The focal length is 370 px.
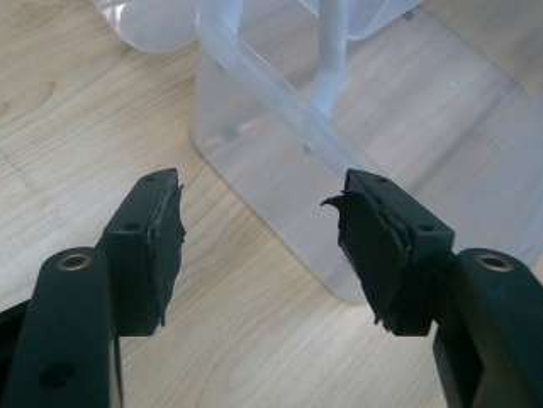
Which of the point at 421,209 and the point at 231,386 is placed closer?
the point at 421,209

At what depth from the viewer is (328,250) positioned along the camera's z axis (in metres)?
0.216

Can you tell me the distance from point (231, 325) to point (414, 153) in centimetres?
19.9

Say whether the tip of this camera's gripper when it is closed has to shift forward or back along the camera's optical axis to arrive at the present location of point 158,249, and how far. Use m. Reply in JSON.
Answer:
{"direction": "back", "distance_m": 0.026}

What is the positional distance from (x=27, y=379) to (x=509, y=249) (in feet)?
0.573

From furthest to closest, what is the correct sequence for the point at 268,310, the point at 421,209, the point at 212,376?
the point at 268,310 → the point at 212,376 → the point at 421,209

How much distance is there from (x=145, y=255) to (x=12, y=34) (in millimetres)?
272

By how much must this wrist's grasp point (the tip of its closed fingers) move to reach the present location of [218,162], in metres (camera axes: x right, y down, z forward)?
(-0.030, -0.023, 0.132)

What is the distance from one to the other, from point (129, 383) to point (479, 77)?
0.393 m

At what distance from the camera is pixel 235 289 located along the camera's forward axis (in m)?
0.218

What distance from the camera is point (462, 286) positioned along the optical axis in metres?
0.073

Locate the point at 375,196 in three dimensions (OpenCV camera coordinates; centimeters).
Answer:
(2.6, -0.2, 9.6)

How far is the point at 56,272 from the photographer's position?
2.64 inches

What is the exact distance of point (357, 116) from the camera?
12.00 inches

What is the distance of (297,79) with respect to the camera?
305 millimetres

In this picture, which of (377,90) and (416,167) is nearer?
(416,167)

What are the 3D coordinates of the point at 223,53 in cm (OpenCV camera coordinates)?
(-2.2, -6.9, 16.7)

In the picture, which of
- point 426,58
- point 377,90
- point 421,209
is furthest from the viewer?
point 426,58

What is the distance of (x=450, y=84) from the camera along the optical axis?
35.4cm

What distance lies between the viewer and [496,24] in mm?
423

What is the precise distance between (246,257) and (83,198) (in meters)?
0.106

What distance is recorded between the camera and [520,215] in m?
0.188

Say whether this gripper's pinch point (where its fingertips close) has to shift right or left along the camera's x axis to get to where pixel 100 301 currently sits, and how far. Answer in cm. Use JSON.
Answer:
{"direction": "left", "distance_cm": 2.4}

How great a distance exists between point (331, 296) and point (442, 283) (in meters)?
0.158

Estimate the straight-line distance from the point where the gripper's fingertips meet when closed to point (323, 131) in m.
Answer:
0.059

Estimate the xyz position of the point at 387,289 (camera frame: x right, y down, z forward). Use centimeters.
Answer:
(2.6, 2.0, 8.7)

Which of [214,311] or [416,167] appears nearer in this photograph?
[214,311]
